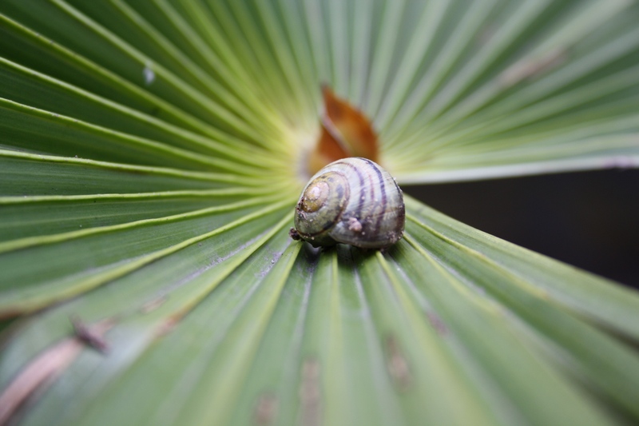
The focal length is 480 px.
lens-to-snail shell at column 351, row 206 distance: 84 millimeters.
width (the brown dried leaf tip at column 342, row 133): 13 millimeters.
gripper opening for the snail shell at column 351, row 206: 19 millimeters.
